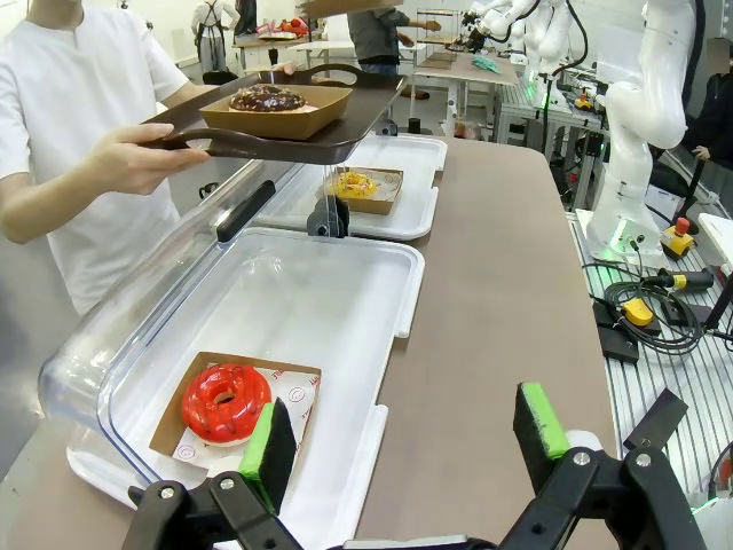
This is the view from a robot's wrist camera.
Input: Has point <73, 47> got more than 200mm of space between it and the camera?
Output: yes
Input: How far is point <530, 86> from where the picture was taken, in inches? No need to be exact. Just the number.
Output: 95
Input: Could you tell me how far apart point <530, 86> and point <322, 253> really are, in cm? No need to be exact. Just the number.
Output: 249
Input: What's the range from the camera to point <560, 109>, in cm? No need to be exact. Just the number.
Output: 205
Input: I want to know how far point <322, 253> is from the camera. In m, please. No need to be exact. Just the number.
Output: 0.62
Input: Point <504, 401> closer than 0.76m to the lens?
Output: yes
